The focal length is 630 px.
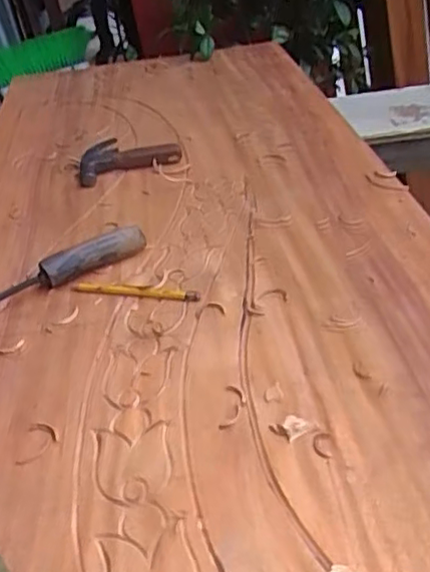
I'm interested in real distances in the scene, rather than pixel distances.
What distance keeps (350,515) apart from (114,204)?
21.18 inches

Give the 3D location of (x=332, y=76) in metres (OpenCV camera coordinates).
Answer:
(0.303, -0.542, 1.637)

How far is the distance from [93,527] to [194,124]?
72.2cm

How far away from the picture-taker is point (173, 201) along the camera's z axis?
0.846 metres

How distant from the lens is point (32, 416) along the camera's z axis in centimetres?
54.1

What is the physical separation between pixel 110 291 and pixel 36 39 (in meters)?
1.283

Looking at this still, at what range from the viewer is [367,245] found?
71.0 cm

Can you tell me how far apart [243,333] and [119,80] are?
774 mm

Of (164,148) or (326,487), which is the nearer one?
(326,487)

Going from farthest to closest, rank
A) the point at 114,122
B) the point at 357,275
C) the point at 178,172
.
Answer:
the point at 114,122 → the point at 178,172 → the point at 357,275

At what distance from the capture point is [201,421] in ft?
1.726

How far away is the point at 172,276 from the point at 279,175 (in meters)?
0.282

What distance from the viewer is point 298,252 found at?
2.369 ft

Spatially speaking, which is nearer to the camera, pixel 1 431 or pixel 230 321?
pixel 1 431

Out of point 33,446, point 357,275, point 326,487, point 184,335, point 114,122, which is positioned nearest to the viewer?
point 326,487

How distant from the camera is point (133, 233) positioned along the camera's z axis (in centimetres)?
73.5

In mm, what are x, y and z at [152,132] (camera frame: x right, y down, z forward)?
(-103, -255, 1049)

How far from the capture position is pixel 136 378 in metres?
0.569

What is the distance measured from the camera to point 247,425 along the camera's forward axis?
0.516 m

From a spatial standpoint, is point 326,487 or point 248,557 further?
point 326,487

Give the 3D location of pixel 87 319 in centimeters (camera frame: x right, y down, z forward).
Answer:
(-13.0, 3.4, 64.6)

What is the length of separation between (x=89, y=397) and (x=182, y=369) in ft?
0.286

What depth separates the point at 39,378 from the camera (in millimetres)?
584
